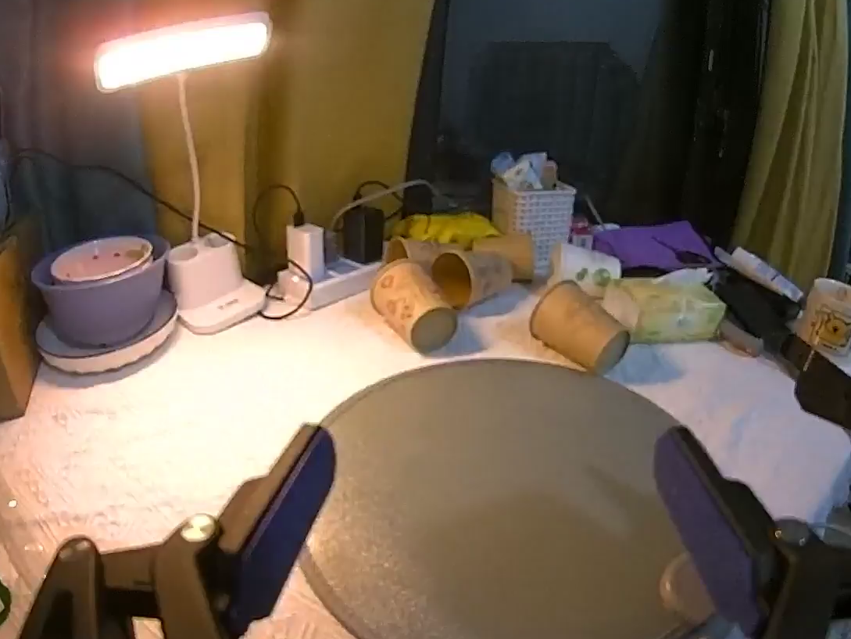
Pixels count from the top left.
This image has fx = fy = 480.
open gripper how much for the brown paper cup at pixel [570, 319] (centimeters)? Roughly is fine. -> 6 centimeters
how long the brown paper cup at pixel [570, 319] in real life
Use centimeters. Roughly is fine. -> 10 centimeters
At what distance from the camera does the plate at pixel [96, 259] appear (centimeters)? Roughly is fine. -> 40 centimeters
